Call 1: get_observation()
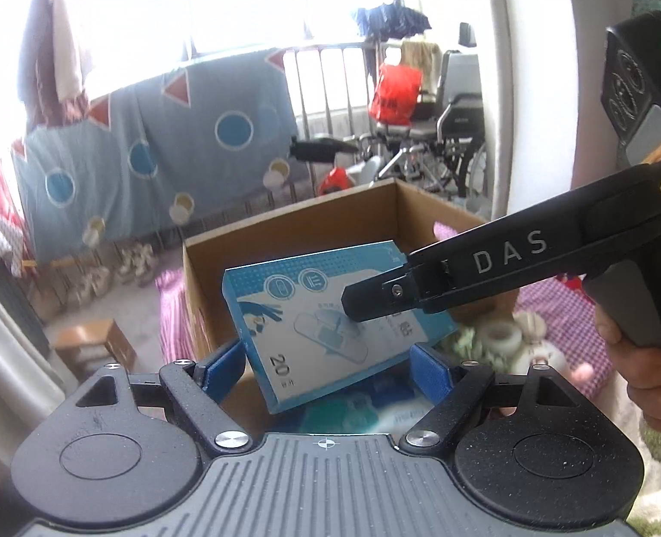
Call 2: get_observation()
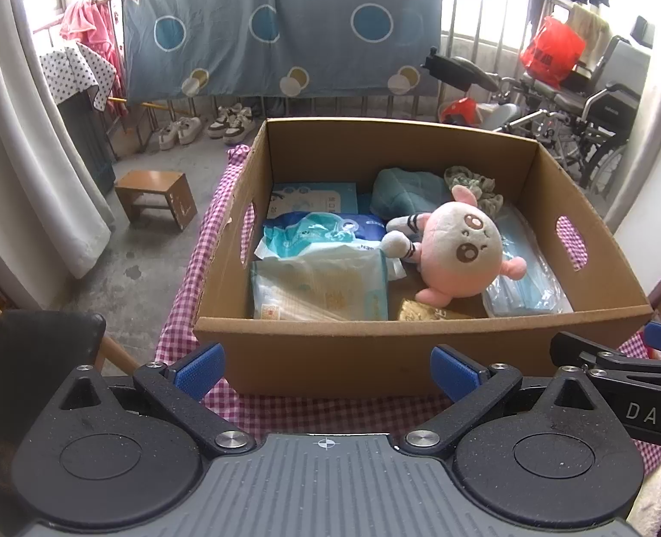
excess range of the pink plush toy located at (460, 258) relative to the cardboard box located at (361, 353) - 0.3 feet
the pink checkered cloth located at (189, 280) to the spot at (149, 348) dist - 2.1 feet
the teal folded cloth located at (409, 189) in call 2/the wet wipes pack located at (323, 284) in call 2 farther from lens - The teal folded cloth
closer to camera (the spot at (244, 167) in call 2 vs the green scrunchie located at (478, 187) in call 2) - The spot at (244, 167) in call 2
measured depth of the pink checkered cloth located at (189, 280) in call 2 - 1.0 feet
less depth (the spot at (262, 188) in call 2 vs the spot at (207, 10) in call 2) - The spot at (262, 188) in call 2
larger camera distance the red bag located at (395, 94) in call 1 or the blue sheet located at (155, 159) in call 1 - The blue sheet
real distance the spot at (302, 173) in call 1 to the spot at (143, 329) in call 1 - 3.9 feet
